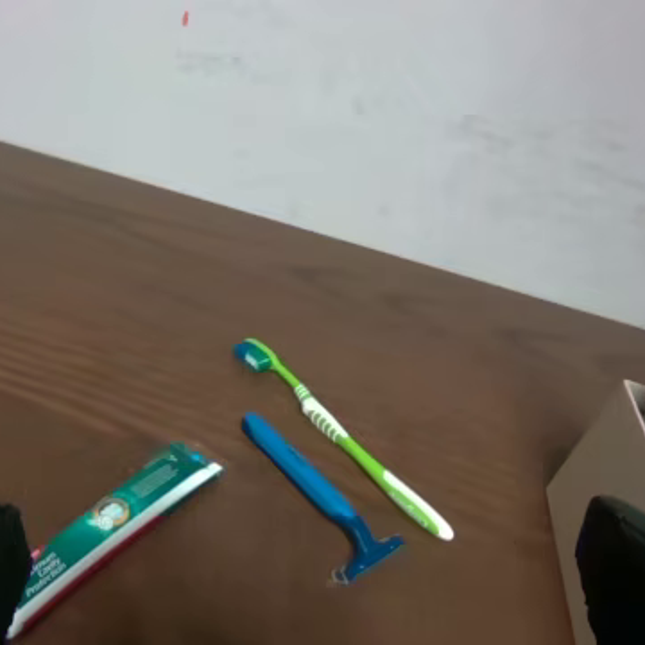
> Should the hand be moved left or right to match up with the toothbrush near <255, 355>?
left
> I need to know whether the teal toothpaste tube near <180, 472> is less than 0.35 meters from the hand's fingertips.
yes
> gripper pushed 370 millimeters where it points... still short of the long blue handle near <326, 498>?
no
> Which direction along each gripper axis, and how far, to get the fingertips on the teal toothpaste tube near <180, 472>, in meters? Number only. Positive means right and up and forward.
(-0.056, -0.126, 0.162)
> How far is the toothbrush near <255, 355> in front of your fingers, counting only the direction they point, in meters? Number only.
0.277
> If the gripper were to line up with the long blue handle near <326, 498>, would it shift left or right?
right
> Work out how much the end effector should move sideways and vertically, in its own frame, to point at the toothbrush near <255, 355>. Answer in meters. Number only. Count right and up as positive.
(-0.024, -0.122)
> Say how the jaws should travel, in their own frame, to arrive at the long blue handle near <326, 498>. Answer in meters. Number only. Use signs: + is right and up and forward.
(0.019, -0.141, 0.159)
